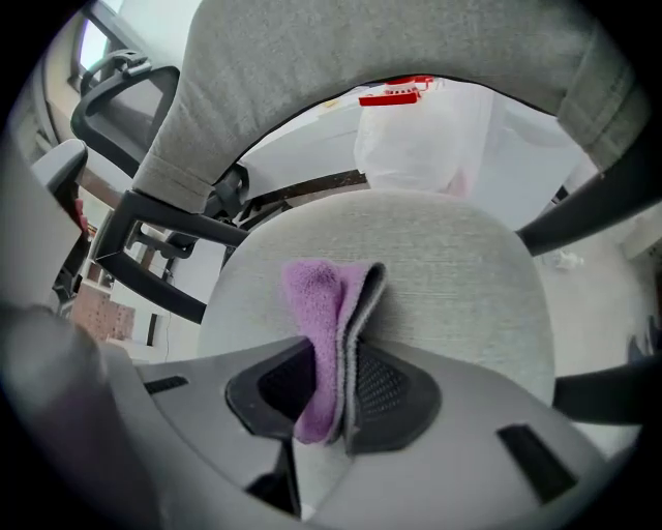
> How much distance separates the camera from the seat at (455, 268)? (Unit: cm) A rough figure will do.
11 centimeters
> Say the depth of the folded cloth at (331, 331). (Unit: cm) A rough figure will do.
9 centimeters
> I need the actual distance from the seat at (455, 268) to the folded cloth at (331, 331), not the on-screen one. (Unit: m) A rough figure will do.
0.11 meters
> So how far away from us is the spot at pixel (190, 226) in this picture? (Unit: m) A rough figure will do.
0.20 meters
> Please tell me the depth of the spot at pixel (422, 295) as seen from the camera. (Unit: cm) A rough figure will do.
11 centimeters
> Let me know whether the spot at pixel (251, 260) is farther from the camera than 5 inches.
yes
